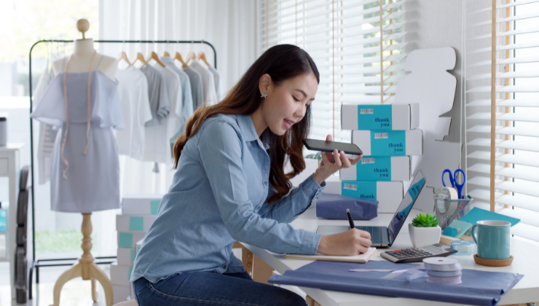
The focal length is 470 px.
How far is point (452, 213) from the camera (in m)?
1.397
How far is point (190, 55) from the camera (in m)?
3.107
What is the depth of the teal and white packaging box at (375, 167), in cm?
172.7
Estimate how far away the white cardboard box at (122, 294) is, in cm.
268.6
